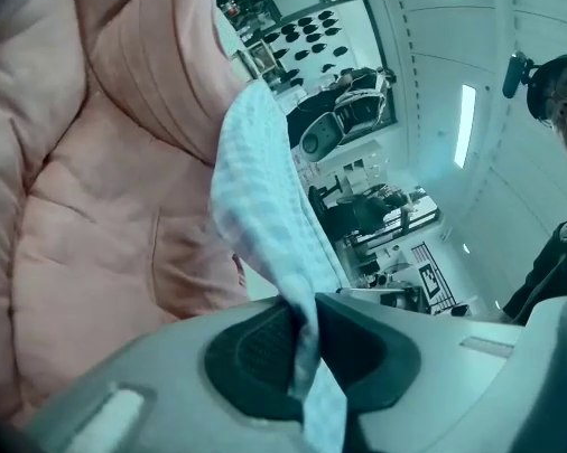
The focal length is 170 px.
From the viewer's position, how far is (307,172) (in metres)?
3.195

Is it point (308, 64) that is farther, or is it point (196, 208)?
point (308, 64)

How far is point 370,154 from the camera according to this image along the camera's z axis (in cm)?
300.6

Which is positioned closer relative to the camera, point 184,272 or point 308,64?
point 184,272

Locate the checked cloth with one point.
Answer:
(268, 188)

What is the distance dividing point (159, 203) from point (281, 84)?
10.931ft

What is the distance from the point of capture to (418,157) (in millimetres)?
3167

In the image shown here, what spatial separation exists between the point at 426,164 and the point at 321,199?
10.657 ft

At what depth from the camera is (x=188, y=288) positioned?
0.220 m

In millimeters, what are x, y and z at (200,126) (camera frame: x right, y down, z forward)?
(-134, -151, 228)

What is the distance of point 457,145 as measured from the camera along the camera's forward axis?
4.762ft

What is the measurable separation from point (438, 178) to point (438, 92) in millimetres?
1869

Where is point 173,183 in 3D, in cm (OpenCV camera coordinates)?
(-17.9, -6.5, 24.8)

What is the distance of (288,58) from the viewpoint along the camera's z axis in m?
2.134

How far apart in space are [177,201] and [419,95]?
4.069 metres

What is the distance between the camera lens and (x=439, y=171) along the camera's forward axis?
102.03 inches

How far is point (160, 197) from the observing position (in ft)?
0.769
